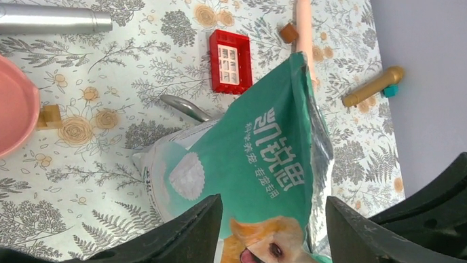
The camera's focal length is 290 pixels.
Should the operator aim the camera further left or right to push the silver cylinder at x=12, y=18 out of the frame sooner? right
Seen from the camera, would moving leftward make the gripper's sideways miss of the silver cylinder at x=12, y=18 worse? no
